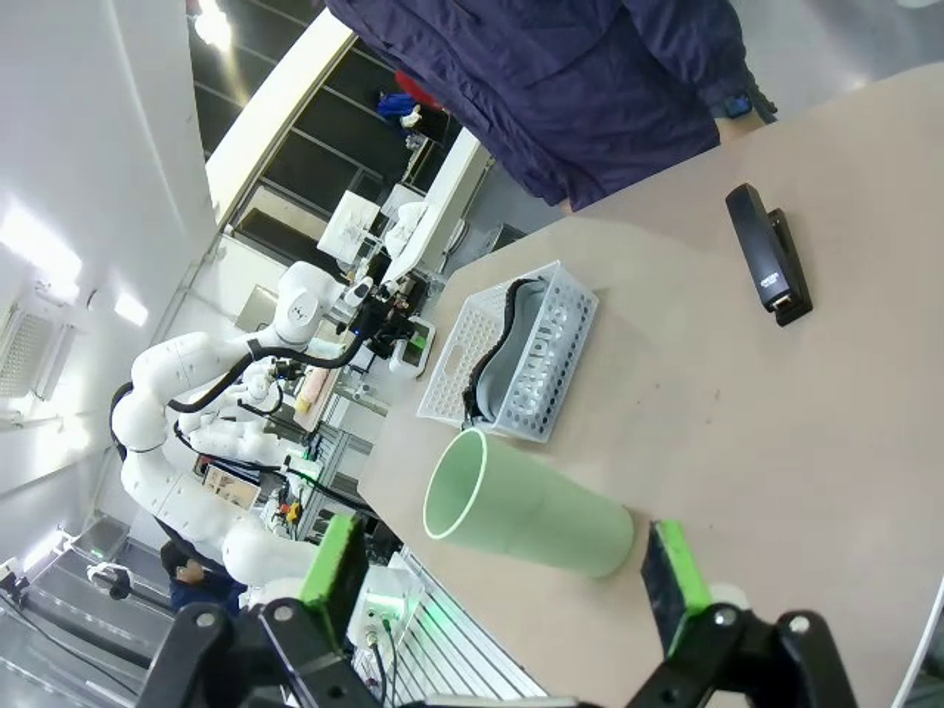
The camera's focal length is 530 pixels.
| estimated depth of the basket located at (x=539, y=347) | 0.601 m |
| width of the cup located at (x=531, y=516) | 0.074 m |
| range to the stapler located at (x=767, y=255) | 0.355 m |
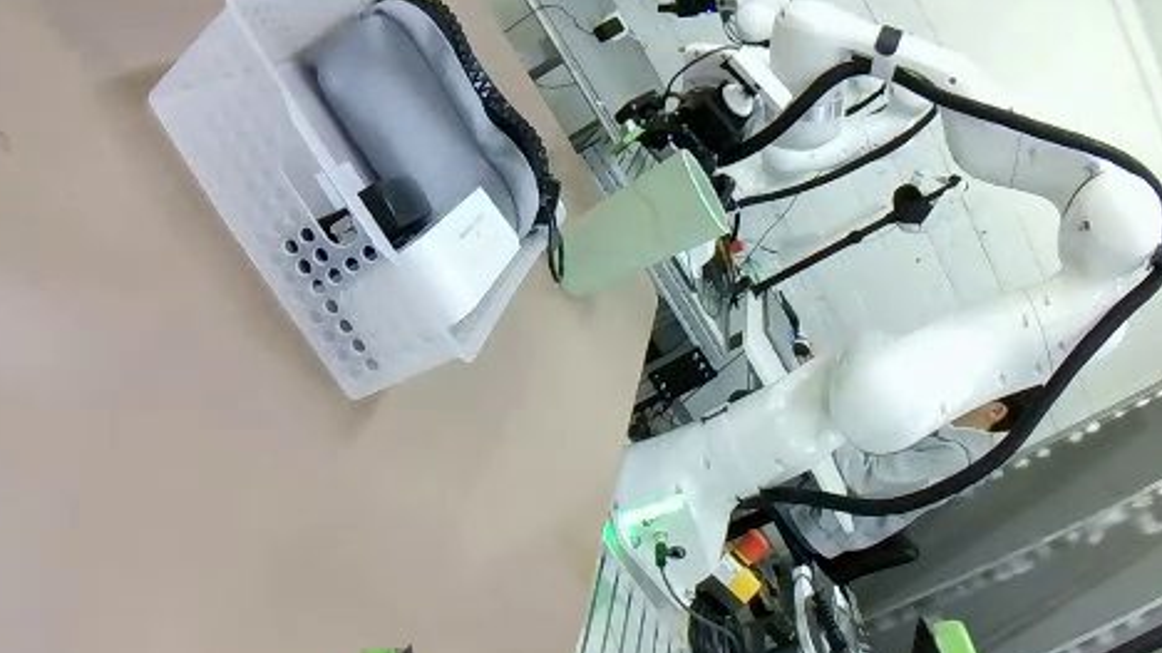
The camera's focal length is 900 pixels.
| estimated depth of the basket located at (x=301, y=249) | 0.420 m |
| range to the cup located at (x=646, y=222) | 0.823 m |
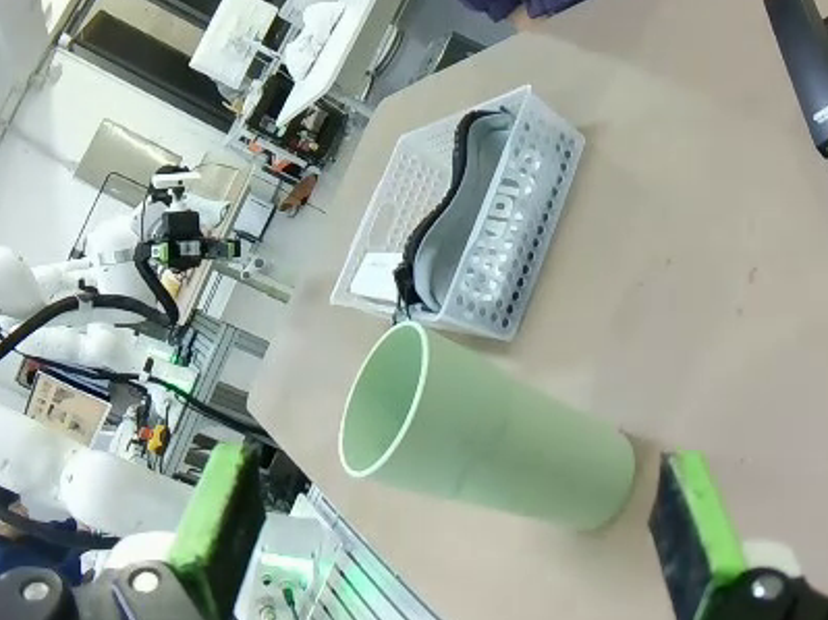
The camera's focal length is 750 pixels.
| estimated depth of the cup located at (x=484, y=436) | 0.368 m |
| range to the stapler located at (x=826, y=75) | 0.355 m |
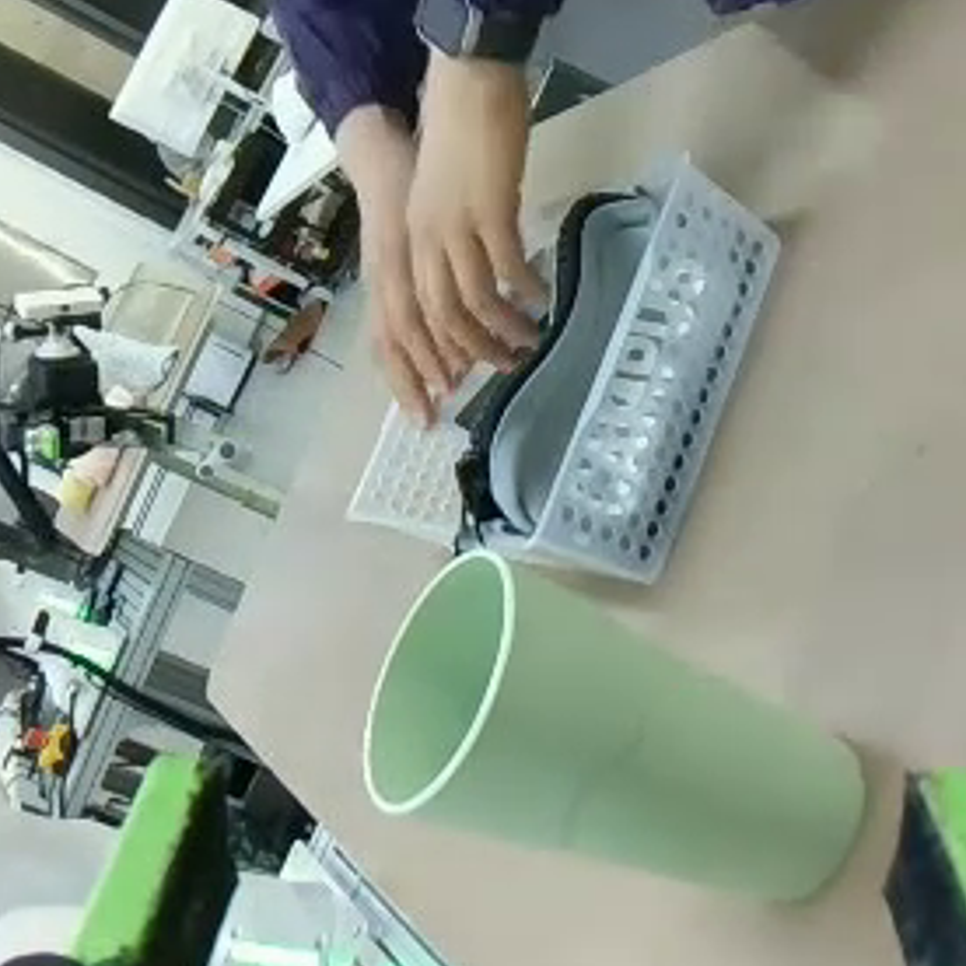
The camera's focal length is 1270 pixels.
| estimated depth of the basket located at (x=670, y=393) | 0.610 m |
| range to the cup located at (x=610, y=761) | 0.367 m |
